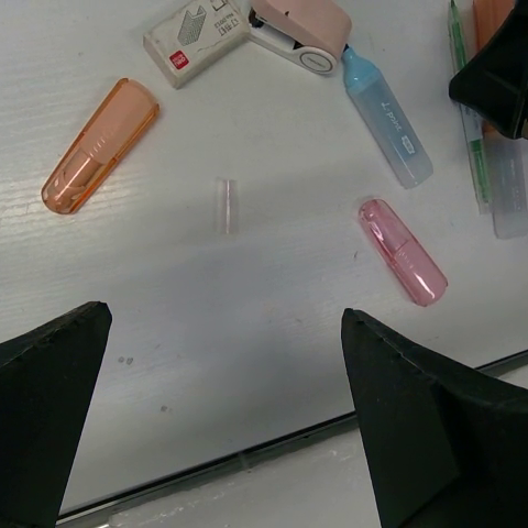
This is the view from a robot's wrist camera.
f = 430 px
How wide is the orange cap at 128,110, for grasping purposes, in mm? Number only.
24

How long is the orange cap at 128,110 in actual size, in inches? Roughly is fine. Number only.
3

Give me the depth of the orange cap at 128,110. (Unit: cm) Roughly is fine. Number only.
24

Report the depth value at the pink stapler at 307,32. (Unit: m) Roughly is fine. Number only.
0.23

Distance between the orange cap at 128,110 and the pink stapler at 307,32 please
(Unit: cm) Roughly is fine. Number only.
11

